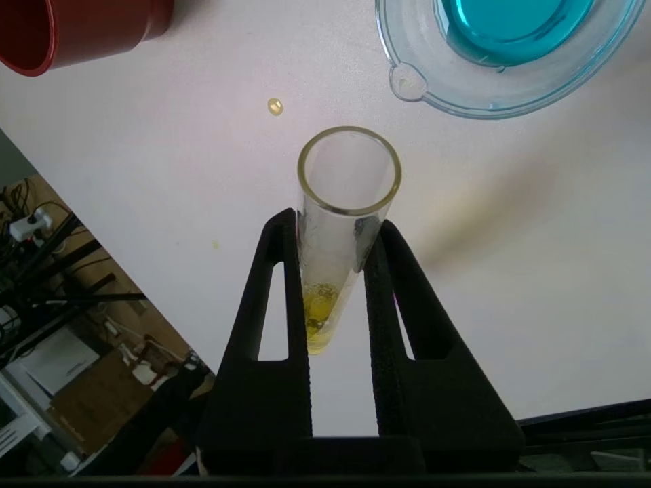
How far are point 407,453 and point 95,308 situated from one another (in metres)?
2.751

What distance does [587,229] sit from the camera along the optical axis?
222 mm

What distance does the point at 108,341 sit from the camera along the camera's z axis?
100.55 inches

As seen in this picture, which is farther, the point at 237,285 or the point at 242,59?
the point at 237,285

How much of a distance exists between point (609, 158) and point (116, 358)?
99.88 inches

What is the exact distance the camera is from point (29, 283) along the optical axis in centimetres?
128.1

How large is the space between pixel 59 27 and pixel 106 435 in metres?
2.330

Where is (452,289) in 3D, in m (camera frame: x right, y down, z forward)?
(0.078, 0.028, 0.276)

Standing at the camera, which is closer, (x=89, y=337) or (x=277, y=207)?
(x=277, y=207)

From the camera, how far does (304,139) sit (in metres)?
0.274

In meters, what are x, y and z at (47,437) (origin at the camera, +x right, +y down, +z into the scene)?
(-1.516, 1.055, 2.264)

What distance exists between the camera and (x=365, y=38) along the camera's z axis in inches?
8.93

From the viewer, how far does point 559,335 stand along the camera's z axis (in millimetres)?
257

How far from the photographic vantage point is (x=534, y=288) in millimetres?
250

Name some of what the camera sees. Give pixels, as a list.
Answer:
- beaker (502, 68)

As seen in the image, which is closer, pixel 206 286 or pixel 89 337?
pixel 206 286

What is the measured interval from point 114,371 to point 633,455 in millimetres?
2436

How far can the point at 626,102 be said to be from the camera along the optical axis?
7.51 inches
